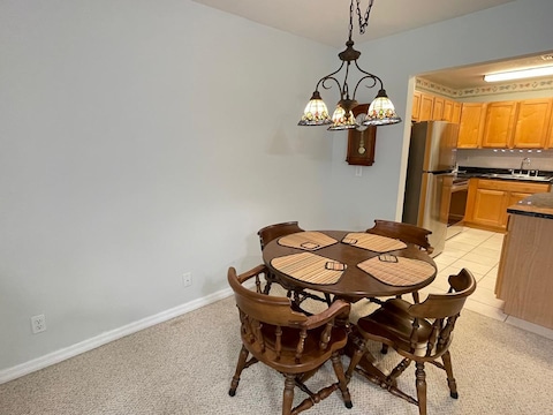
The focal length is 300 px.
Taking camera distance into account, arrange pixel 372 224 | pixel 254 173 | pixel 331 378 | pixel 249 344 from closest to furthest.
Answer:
1. pixel 249 344
2. pixel 331 378
3. pixel 254 173
4. pixel 372 224

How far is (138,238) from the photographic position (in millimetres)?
2184

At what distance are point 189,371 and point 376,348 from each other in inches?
50.8

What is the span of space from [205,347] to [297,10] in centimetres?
268

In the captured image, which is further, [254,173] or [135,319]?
[254,173]

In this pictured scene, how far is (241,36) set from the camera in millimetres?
2524

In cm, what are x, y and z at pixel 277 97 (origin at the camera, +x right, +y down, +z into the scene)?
(0, -107, 289)

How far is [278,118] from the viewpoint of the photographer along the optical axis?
116 inches

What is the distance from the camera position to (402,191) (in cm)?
321

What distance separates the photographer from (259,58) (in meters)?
2.69

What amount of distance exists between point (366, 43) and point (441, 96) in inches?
111

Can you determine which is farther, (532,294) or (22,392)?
(532,294)

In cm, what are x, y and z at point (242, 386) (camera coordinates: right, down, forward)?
(-20, 106, 175)

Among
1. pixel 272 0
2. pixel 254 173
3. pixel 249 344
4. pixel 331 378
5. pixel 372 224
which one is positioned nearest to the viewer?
pixel 249 344

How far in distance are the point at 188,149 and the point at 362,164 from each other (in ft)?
6.28

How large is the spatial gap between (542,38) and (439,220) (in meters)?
2.24

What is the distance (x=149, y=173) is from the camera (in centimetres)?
216

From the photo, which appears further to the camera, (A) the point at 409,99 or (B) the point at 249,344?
(A) the point at 409,99

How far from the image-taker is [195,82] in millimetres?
2296

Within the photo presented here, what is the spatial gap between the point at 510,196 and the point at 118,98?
5594 mm

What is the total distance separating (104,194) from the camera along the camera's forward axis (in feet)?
6.49

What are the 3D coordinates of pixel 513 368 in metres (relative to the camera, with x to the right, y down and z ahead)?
(1.54, 1.05, 1.98)

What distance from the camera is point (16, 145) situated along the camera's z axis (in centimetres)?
162
